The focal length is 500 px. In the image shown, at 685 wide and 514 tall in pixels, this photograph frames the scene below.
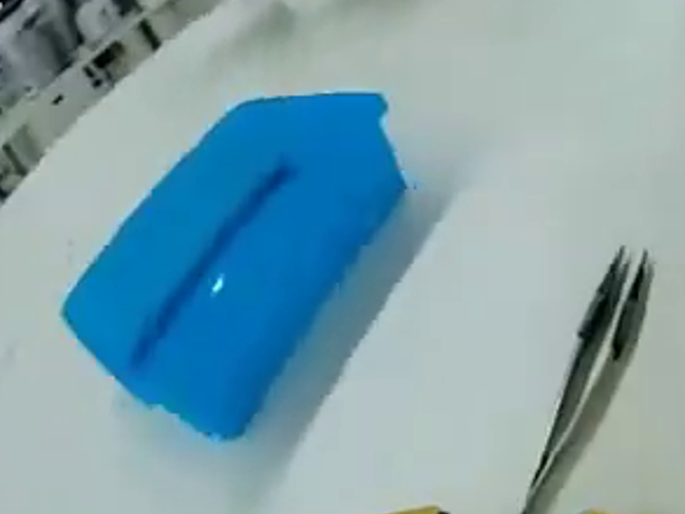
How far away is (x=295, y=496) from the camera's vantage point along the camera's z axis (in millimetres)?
166

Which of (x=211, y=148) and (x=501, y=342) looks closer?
(x=501, y=342)

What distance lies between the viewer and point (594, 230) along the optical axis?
18.0 centimetres

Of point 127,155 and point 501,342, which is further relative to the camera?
point 127,155

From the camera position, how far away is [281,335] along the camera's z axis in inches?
7.99

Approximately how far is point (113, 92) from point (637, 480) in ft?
3.285

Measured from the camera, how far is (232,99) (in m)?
0.471

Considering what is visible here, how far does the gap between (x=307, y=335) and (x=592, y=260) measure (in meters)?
0.123

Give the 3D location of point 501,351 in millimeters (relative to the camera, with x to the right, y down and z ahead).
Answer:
(55, 34, 166)

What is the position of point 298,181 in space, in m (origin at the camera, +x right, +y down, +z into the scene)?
(-0.028, -0.045, 0.298)

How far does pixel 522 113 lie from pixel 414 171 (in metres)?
0.070

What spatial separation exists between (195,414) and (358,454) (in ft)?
0.209

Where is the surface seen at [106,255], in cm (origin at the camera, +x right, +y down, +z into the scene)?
(-13.1, -0.1, 24.7)

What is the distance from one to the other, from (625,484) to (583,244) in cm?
9.9

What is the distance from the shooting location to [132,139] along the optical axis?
0.557 meters

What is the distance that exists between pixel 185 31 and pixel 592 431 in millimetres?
1074

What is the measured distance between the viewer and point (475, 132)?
259 millimetres

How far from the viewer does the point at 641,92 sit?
0.225m

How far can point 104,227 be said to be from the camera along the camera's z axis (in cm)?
41.2

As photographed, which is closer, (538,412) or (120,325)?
(538,412)

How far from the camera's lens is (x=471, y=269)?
0.644ft

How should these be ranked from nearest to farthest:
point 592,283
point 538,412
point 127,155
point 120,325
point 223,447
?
point 538,412 < point 592,283 < point 223,447 < point 120,325 < point 127,155

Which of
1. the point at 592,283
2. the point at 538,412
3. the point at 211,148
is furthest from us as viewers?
the point at 211,148
